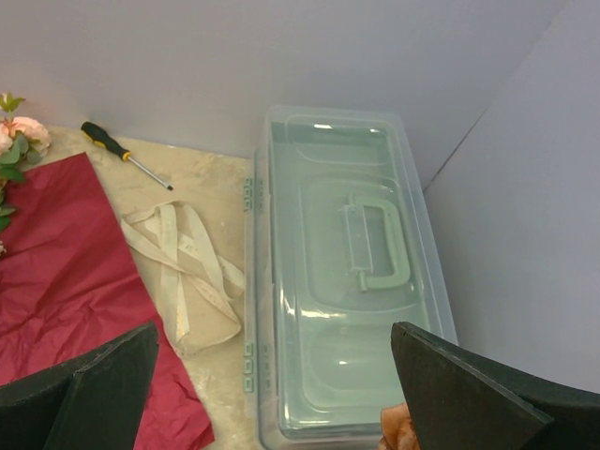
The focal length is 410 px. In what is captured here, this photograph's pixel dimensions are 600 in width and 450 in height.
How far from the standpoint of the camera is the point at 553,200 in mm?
440

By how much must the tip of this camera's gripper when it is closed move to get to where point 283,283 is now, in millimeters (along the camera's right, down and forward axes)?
(-8, 23, 275)

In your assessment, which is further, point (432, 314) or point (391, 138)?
point (391, 138)

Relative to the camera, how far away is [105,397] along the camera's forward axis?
9.5 cm

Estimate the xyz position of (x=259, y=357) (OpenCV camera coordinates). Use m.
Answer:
(-0.048, 0.153, 0.465)

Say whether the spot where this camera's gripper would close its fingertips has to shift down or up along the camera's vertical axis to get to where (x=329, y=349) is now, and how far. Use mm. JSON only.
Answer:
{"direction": "down", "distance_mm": 81}

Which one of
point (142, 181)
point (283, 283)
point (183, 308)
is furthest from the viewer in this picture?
point (142, 181)

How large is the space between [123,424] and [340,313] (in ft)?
1.04

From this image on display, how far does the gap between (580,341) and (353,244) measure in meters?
0.23

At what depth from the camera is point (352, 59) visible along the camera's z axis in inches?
22.19

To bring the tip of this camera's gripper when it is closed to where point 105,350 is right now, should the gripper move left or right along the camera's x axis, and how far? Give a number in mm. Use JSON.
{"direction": "left", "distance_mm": 41}

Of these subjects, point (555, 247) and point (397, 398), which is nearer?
point (397, 398)

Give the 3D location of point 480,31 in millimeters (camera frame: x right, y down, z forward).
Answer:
(223, -240, 514)

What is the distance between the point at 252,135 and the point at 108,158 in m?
0.26

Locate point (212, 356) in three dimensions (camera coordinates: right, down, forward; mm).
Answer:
(-126, 188, 572)

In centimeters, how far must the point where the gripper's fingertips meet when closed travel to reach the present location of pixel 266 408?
30.7

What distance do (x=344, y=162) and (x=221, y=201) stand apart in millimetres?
271

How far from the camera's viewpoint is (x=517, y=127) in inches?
20.83

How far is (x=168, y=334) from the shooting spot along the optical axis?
22.52 inches

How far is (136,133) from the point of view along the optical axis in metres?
0.72

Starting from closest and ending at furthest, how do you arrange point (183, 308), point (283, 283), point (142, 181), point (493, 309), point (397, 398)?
point (397, 398) < point (283, 283) < point (493, 309) < point (183, 308) < point (142, 181)

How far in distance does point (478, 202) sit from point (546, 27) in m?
0.23

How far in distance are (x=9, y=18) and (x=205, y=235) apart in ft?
1.35

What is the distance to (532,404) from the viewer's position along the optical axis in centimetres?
6.9

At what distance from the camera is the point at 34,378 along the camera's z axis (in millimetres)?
83

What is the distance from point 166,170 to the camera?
0.71 m
